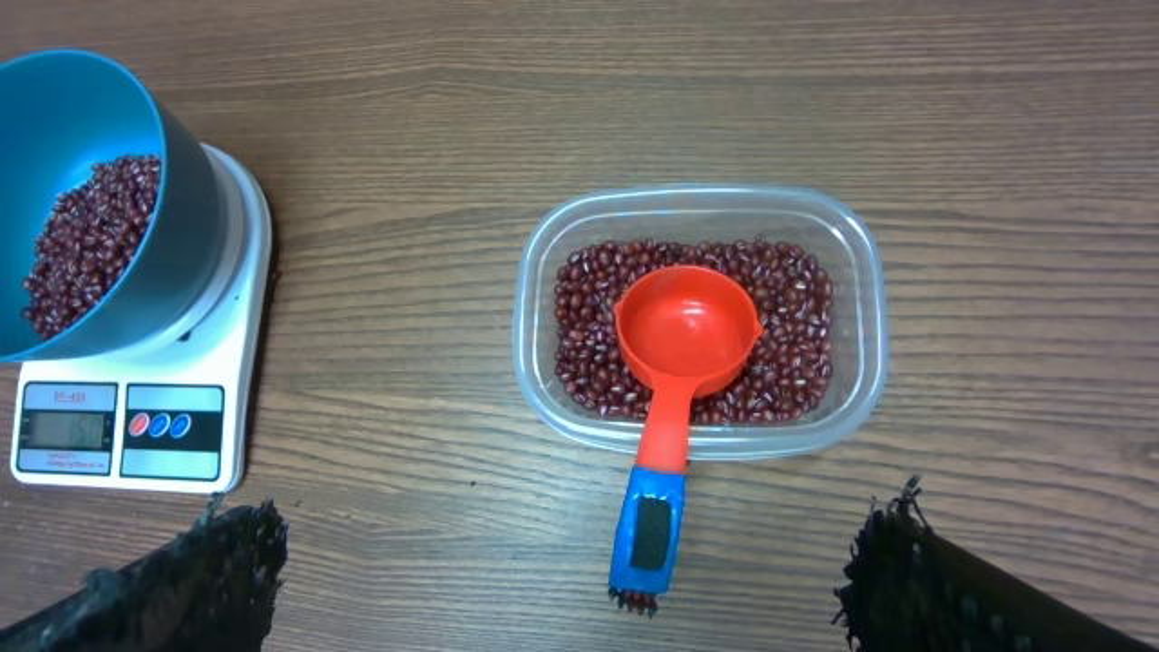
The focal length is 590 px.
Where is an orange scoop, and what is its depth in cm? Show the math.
Location: (685, 310)
Edges: (617, 334), (717, 390)
Size in pixels = sqrt((717 - 617)^2 + (390 - 334)^2) = 115 px
Physical size ≈ 5.4 cm
Distance = focal length * physical size / size in pixels = 590 * 5.4 / 115 = 27.7 cm
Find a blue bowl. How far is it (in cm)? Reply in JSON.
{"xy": [82, 116], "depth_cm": 34.7}
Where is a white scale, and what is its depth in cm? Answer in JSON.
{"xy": [131, 413], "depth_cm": 35.4}
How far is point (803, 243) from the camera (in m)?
0.288
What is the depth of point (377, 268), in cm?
37.2
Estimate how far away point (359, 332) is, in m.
0.364
